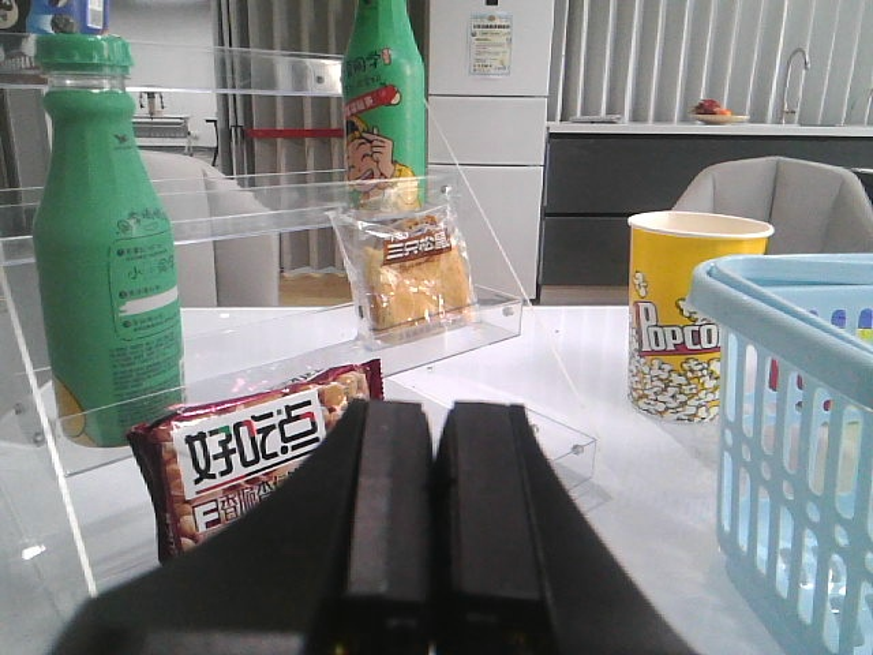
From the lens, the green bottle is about 0.325 metres away.
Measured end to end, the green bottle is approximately 0.199 metres.
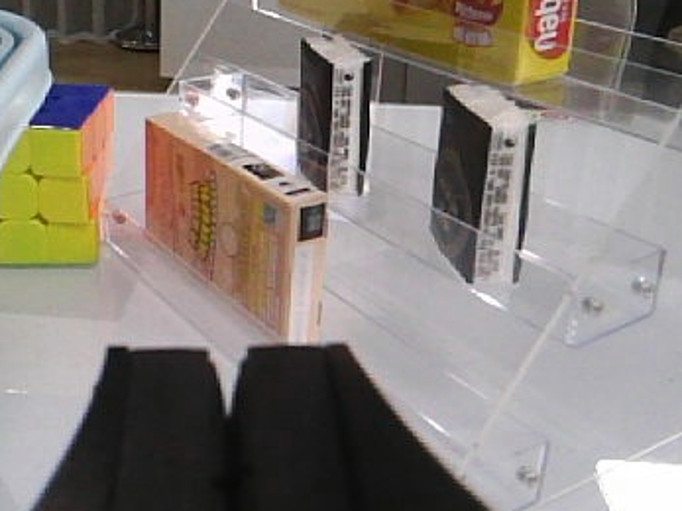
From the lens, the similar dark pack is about 0.489 metres away.
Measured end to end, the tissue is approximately 0.083 metres.
